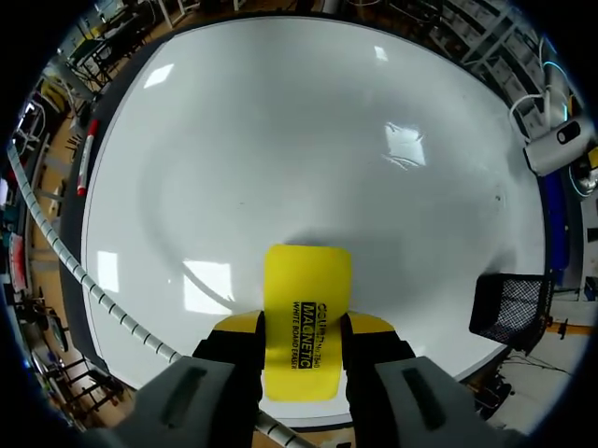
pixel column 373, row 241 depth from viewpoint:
6.0 in
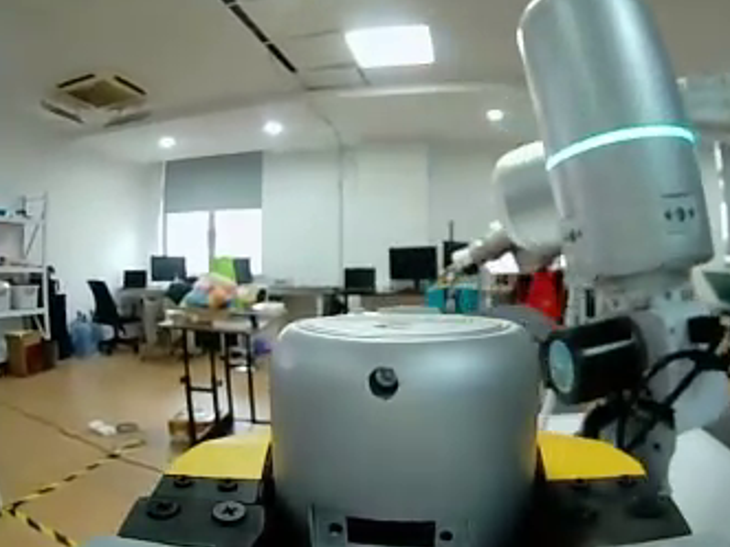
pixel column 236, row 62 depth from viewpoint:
130.6 in
